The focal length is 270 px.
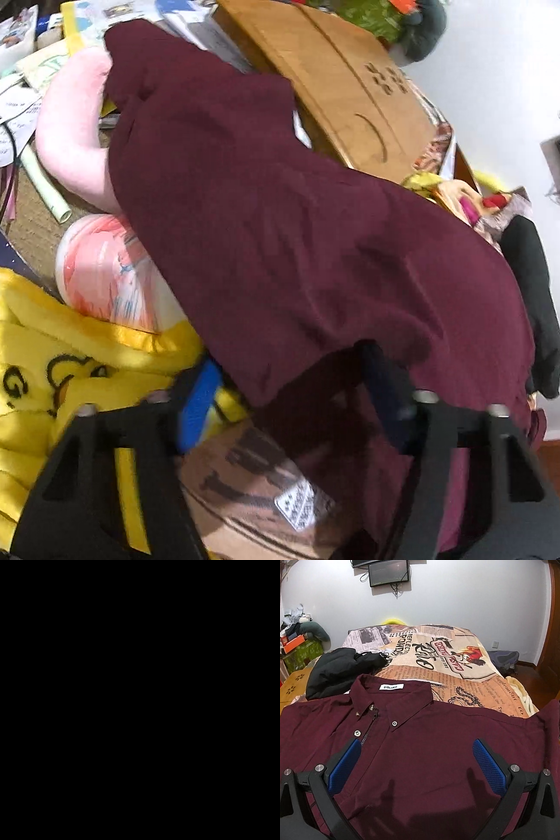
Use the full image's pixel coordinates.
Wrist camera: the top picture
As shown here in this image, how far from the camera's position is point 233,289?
4.42 inches

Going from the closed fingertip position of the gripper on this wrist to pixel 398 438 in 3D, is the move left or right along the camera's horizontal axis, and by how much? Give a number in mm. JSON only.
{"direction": "right", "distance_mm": 29}

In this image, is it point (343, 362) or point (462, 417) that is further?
point (343, 362)

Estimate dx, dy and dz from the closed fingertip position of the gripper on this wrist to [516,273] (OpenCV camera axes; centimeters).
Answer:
(31.8, -4.2, 12.2)

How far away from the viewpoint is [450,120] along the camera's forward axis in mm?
981

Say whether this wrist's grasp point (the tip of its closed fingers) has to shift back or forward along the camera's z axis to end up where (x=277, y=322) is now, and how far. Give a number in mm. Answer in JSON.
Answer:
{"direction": "back", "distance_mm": 21}

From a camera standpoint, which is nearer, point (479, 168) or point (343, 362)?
point (343, 362)

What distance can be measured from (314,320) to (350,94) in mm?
294

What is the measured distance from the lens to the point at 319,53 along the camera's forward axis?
23.4cm

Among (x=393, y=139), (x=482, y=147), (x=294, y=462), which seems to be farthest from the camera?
(x=482, y=147)

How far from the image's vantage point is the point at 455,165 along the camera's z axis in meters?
0.659

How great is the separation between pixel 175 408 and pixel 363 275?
10.1cm

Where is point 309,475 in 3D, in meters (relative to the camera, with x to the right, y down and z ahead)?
(0.012, 0.086, 0.093)

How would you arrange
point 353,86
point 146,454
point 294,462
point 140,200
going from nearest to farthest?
point 146,454 < point 294,462 < point 140,200 < point 353,86

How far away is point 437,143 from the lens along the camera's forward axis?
2.122 ft

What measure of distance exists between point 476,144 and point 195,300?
4.979 ft

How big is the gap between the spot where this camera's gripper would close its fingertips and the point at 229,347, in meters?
0.037

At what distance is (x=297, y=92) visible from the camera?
0.200 m

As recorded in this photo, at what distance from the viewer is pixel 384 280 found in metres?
0.124

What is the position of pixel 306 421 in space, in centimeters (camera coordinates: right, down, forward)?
(1.1, 6.1, 10.1)

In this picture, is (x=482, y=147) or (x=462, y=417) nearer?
(x=462, y=417)

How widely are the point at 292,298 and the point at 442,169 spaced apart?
31.92 inches

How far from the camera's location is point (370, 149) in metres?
0.260

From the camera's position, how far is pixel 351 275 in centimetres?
12.5

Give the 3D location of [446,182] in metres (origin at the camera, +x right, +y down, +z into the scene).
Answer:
(0.273, -0.161, 0.350)

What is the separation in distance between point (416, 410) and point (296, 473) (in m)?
0.063
